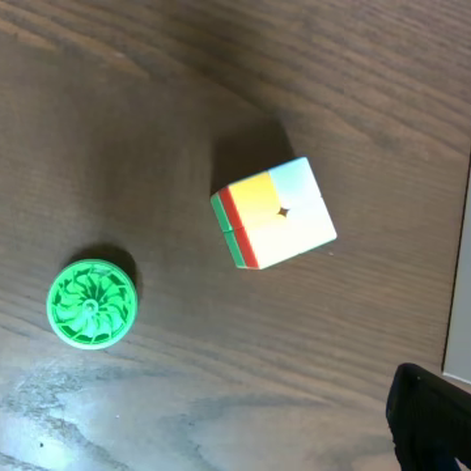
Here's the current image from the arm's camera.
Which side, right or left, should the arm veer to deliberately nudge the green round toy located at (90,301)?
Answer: Left
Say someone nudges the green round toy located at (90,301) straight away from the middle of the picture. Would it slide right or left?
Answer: Left
